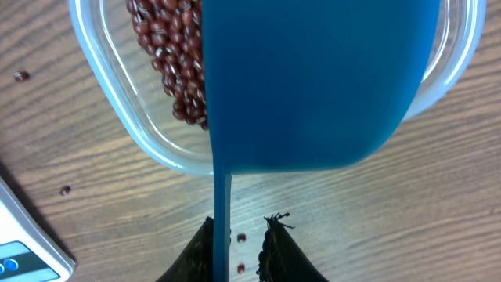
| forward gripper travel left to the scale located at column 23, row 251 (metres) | 0.08 |
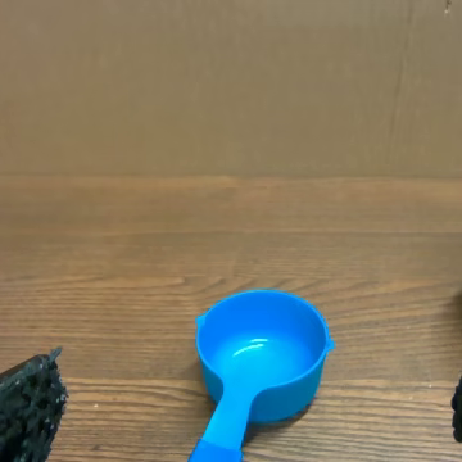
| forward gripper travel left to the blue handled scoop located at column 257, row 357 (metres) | 0.17 |
